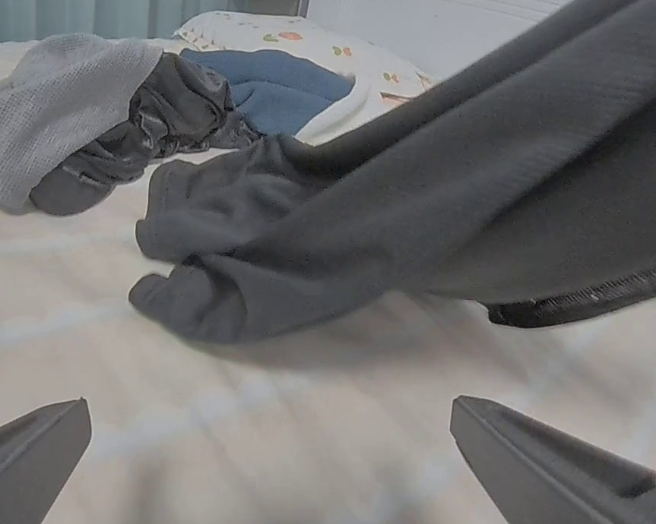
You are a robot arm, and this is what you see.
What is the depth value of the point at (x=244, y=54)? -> roughly 0.424 m
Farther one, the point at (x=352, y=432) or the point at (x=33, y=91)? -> the point at (x=33, y=91)
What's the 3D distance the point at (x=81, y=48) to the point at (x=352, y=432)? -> roughly 0.366 m
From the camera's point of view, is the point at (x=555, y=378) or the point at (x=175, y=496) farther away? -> the point at (x=555, y=378)
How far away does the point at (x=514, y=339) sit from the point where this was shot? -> roughly 0.271 m
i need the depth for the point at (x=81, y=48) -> roughly 0.276 m
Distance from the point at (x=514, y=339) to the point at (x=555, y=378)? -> roughly 0.039 m
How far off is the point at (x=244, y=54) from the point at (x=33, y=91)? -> roughly 0.266 m
